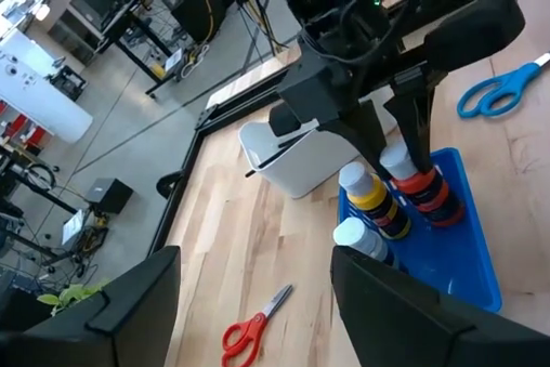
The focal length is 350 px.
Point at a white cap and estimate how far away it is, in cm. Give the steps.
Pixel: (394, 158)
Opposite edges: (389, 145), (404, 178)
Size in the image = √((404 - 389)² + (178 - 145)²) = 36 px
Actual size ≈ 3.2 cm
Distance = focal length · actual size / size in the image = 350 · 3.2 / 36 = 31.1 cm
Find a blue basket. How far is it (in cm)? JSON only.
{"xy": [443, 253], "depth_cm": 32.0}
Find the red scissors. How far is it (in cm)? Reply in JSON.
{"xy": [250, 328], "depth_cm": 41.5}
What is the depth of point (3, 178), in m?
3.249
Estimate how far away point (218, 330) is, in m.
0.457
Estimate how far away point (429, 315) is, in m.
0.064
